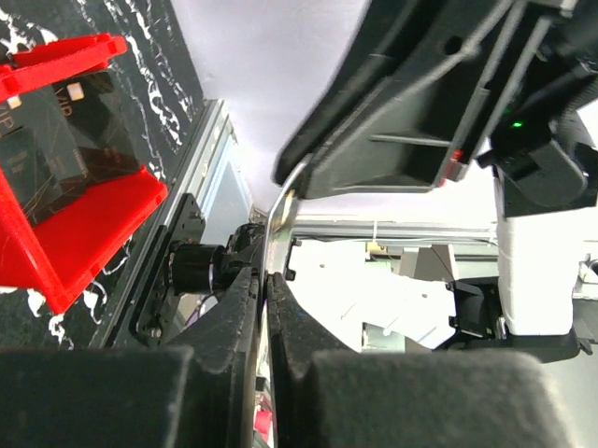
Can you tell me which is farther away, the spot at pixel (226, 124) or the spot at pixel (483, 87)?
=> spot at pixel (226, 124)
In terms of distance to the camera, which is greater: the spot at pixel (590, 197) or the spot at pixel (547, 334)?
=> spot at pixel (547, 334)
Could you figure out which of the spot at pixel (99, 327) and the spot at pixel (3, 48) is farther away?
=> spot at pixel (99, 327)
